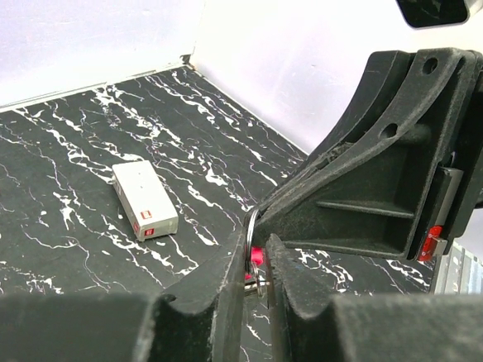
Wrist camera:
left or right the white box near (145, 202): left
